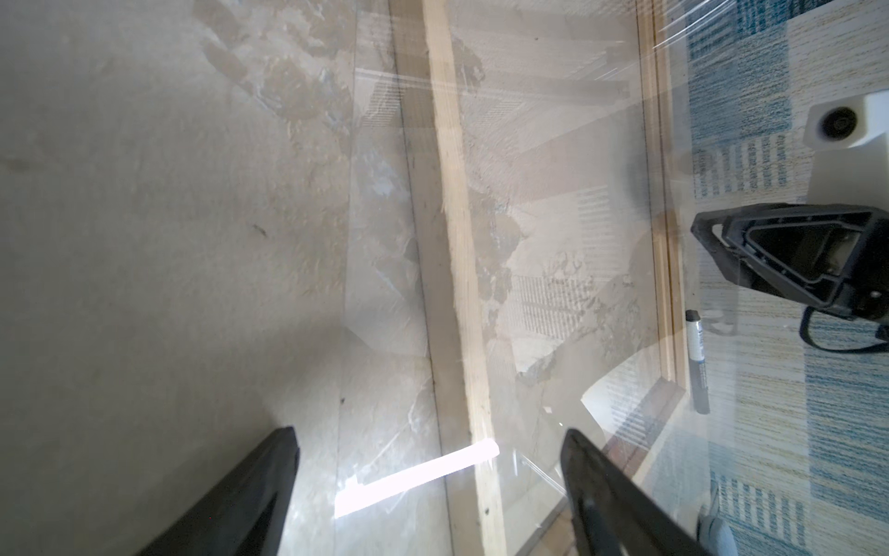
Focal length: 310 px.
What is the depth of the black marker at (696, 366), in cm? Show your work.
Actual span ≈ 14.5 cm
Opposite edges: (692, 310), (701, 414)
Span in pixels = √((701 − 692)² + (414 − 310)²) = 104 px
Depth = focal length × actual span ÷ span in pixels = 310 × 14.5 ÷ 104 = 43.2 cm
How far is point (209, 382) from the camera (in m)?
0.089
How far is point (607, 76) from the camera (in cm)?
27.0
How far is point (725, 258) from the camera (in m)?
0.253
